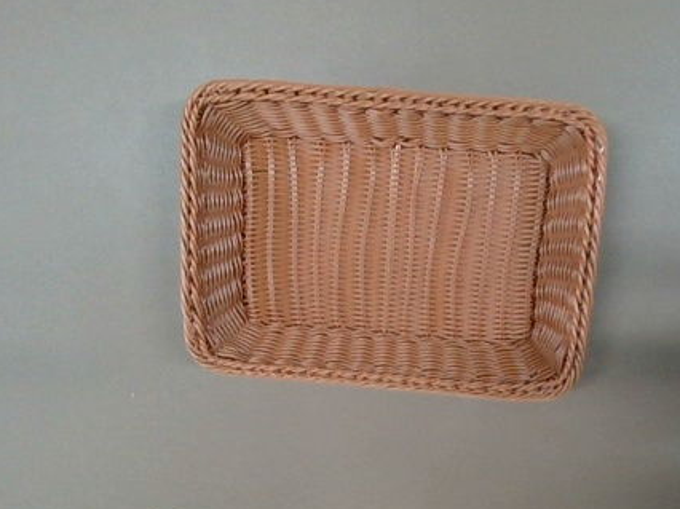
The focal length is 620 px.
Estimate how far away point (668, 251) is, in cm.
56.4
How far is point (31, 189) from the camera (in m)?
0.576
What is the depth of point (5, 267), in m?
0.592
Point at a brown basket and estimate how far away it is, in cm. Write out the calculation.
Pixel: (382, 238)
Edges: (183, 223), (595, 255)
Size in pixels = sqrt((595 - 183)^2 + (255 - 223)^2) = 413 px
Real size: about 34.4 cm
Distance from the camera = focal length * real size / size in pixels = 620 * 34.4 / 413 = 51.6 cm
